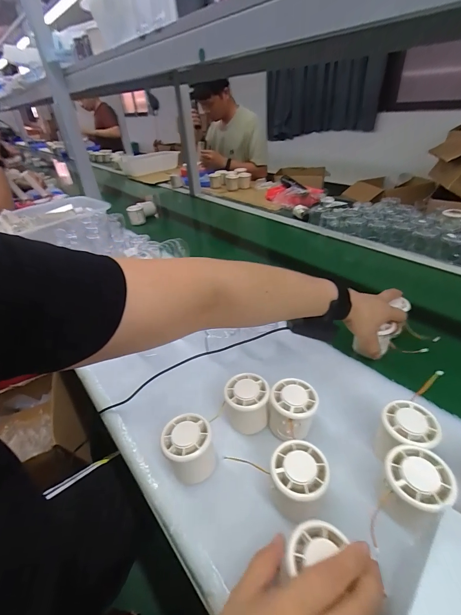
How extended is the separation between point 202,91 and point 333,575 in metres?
1.91

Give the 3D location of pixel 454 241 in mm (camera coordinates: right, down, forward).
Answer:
(524, -154, 704)

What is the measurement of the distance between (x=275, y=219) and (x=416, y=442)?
93.1 centimetres

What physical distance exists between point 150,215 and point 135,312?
974mm

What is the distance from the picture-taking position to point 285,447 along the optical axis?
303 millimetres

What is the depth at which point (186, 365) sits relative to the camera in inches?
18.62

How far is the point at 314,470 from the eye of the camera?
28.1 centimetres

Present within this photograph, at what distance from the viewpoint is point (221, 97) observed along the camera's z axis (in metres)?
1.58

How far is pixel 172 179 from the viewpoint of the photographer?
5.183 ft

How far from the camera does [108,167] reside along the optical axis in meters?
2.28

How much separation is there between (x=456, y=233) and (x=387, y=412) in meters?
0.62

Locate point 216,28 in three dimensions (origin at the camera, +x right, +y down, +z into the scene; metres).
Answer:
(-0.021, -0.406, 0.438)

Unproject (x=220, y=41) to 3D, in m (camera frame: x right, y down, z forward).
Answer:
(-0.016, -0.435, 0.492)

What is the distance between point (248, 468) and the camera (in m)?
0.34

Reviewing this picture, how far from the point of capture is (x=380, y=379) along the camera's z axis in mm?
427

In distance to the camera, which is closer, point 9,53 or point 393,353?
point 393,353

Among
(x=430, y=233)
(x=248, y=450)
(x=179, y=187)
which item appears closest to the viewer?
(x=248, y=450)

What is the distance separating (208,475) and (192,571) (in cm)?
8.2

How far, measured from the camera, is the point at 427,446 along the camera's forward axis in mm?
294

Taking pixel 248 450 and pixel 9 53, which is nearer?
pixel 248 450

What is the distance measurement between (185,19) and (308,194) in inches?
28.55

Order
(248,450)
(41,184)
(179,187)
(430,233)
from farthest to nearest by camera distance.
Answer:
(179,187), (41,184), (430,233), (248,450)
